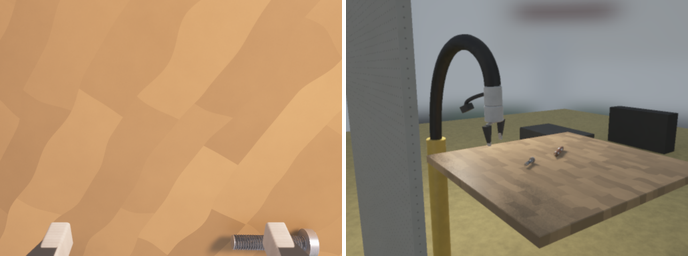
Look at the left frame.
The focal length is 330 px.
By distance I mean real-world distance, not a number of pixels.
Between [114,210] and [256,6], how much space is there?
0.176m

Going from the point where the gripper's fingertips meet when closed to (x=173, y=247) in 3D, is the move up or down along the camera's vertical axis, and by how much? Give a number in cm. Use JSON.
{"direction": "down", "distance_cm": 5.5}

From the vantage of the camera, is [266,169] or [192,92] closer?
[192,92]

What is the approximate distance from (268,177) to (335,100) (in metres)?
0.072

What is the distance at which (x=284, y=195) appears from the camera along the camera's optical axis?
252 mm

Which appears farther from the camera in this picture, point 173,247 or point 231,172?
point 173,247

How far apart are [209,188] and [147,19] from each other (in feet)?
0.427

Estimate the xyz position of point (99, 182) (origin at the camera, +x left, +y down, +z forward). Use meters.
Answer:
(0.052, 0.040, 0.239)

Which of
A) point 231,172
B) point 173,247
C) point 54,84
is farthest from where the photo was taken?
point 173,247

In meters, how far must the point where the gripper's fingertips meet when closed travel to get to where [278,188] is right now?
0.140

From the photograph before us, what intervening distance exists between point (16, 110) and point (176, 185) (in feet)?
0.401

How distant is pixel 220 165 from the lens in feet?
0.779

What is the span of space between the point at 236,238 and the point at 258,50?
0.143 metres

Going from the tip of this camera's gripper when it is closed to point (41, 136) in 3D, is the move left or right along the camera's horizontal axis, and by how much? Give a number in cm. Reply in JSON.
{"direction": "left", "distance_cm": 8.6}

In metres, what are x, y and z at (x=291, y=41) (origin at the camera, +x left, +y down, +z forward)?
(-0.074, -0.053, 0.200)

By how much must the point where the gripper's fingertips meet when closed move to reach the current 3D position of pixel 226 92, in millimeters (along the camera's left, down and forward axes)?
(-37, -67, 77)

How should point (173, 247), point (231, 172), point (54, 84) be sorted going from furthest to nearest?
point (173, 247) > point (231, 172) > point (54, 84)

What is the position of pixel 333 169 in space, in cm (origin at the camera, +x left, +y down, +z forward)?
(-12.1, 3.1, 24.3)

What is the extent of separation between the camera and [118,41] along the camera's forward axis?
19.6cm

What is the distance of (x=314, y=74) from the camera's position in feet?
0.688

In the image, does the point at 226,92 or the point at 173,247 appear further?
the point at 173,247

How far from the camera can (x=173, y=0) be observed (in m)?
0.187

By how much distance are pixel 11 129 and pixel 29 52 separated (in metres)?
0.056

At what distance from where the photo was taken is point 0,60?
0.198 meters

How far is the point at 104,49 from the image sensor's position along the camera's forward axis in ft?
0.647

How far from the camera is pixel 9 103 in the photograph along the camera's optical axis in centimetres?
21.0

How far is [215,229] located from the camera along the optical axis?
26.4 centimetres
